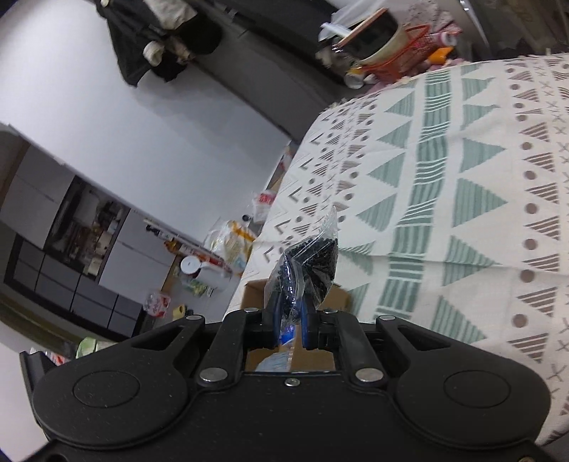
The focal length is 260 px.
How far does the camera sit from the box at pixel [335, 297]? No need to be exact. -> approx. 34 cm
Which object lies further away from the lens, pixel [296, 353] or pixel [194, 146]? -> pixel [194, 146]
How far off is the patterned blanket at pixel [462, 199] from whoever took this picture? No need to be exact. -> approx. 28 cm
